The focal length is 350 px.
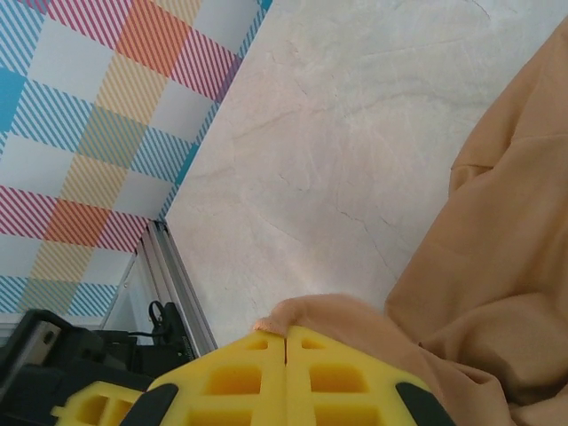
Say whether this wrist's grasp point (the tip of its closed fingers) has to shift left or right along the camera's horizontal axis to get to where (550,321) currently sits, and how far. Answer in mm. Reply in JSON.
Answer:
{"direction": "right", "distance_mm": 130}

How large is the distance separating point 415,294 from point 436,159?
0.343 feet

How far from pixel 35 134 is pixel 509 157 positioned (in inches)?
23.55

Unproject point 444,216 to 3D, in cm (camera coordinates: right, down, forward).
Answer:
(10.9, 0.2, 23.0)

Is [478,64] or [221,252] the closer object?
[478,64]

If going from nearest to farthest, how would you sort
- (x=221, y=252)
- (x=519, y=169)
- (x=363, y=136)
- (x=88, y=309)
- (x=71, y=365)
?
(x=71, y=365) < (x=519, y=169) < (x=363, y=136) < (x=221, y=252) < (x=88, y=309)

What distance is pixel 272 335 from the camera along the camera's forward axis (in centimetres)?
8.3

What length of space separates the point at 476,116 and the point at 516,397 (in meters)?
0.182

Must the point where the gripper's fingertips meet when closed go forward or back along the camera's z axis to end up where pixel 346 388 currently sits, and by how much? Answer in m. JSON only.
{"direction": "back", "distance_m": 0.022}

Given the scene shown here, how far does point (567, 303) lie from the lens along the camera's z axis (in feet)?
0.556

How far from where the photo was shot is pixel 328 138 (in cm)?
36.1

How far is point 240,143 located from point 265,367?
446 mm

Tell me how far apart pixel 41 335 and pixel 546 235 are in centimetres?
25.5

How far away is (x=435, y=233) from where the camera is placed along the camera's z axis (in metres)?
0.235

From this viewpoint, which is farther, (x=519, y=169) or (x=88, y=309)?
(x=88, y=309)

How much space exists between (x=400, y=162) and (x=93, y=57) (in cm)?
46.7

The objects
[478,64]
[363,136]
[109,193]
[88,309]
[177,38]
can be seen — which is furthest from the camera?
[88,309]

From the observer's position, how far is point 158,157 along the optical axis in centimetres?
62.7

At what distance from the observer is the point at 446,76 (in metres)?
0.276

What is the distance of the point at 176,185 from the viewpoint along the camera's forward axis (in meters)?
0.674

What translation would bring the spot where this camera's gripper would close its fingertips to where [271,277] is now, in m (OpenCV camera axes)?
(-0.011, 0.033, 0.285)

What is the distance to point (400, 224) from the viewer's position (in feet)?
0.909

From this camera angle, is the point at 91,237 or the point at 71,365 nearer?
the point at 71,365

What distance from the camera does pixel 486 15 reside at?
263 millimetres

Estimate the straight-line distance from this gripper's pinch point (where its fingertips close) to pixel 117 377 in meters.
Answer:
0.097

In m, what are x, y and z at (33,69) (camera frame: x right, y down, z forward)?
(-0.341, -0.200, 0.478)

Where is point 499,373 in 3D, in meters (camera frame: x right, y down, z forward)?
(0.115, 0.083, 0.181)
